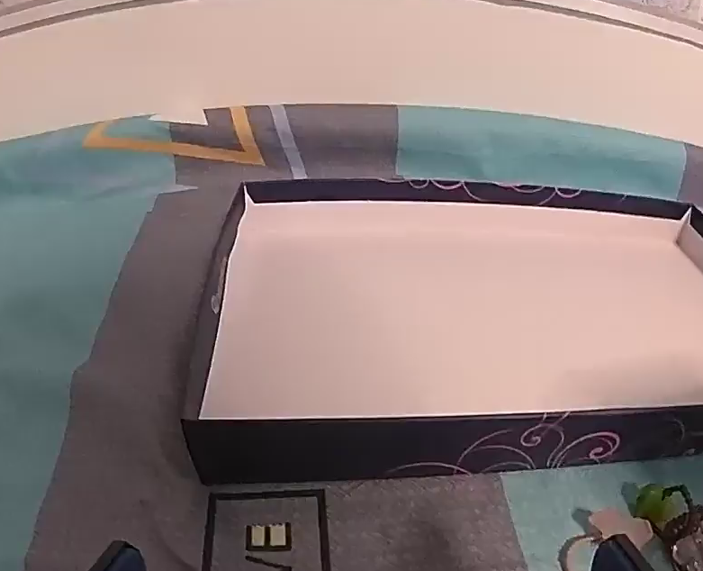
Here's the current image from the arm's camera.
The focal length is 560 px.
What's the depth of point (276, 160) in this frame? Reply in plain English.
Somewhere near 41.2 centimeters.
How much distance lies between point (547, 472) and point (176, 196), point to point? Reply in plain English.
Estimated: 29.4 centimeters.
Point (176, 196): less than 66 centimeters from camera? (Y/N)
Y.
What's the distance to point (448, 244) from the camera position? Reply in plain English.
31.3 centimeters.
